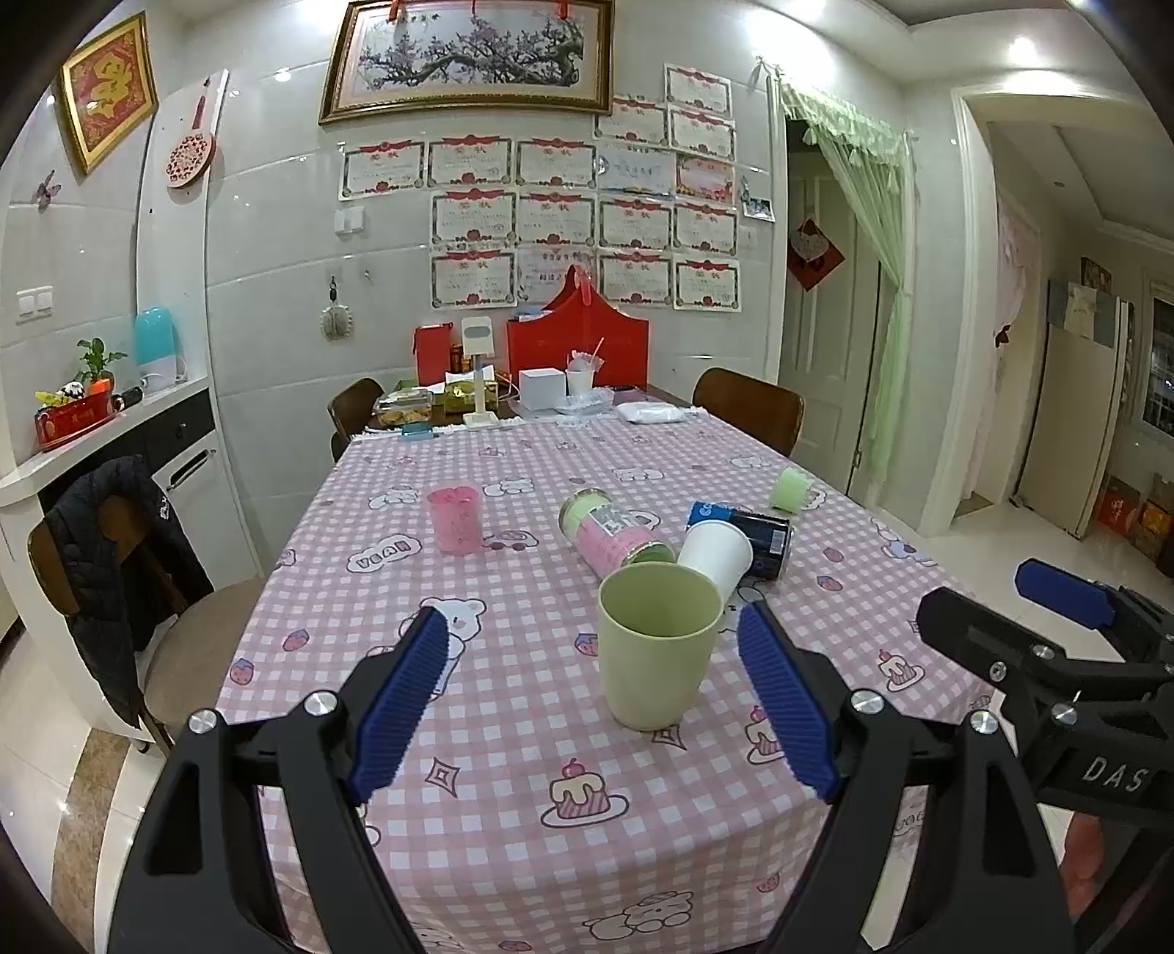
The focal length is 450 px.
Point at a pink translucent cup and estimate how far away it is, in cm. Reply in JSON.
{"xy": [454, 508], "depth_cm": 46.8}
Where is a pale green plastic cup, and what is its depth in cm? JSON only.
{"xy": [658, 610], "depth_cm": 31.7}
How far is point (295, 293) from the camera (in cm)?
111.6
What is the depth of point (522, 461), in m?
0.768
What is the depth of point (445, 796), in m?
0.232
